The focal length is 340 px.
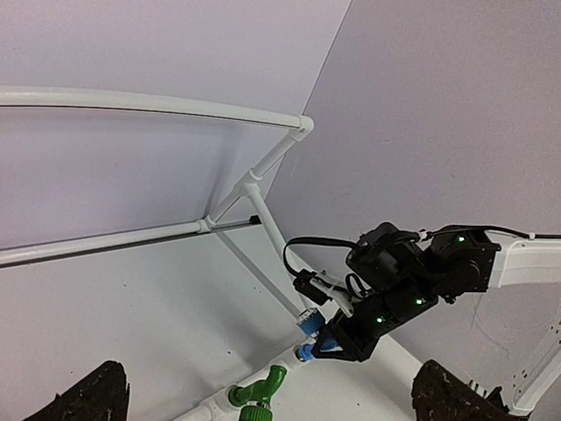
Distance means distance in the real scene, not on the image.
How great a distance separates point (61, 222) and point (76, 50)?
32.5 cm

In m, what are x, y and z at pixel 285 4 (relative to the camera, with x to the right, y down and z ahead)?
(0.013, -0.442, 0.633)

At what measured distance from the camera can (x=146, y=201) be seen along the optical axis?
0.688 meters

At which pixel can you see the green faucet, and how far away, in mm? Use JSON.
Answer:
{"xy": [255, 403], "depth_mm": 342}

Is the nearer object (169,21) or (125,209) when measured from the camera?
(169,21)

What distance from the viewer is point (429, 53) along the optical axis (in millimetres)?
647

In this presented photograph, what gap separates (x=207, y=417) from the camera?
0.389m

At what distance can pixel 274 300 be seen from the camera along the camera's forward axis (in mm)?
699

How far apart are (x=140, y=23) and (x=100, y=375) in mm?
552

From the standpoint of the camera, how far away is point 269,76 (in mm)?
731

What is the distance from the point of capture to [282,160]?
0.947 meters

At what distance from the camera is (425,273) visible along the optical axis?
34.3cm

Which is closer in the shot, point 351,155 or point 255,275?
point 255,275

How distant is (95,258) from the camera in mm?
584

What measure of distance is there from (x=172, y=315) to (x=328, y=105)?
61.9 cm

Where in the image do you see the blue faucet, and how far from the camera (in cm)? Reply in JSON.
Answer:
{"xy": [311, 323], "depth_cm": 46.4}

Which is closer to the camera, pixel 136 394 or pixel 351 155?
pixel 136 394

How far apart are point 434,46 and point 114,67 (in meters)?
0.650

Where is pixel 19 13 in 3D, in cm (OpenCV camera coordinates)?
(-36.6, -27.8, 31.7)
